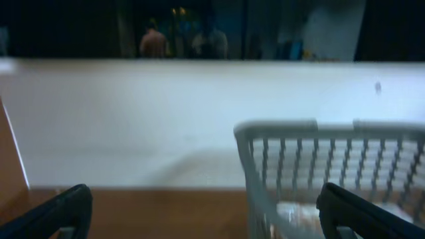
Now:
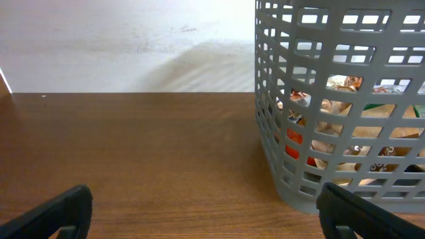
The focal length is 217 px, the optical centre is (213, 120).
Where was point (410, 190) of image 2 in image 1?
out of view
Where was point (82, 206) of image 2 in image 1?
on the gripper
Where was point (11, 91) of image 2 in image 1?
[28, 183]
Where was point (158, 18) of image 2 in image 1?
[165, 130]
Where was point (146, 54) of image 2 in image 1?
[153, 156]
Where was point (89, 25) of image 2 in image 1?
[107, 134]
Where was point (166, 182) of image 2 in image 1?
out of view
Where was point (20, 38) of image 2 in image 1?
[47, 142]
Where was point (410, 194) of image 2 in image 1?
out of view
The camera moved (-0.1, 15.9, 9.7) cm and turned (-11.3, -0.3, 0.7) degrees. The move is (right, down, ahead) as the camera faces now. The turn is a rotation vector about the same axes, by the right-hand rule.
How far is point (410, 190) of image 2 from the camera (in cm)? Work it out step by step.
In image 1: out of view, so can't triangulate
Estimated depth ≈ 24.1 cm
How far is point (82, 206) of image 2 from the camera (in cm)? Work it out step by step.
In image 1: it moves with the camera, so can't triangulate
Estimated depth ≈ 8.7 cm
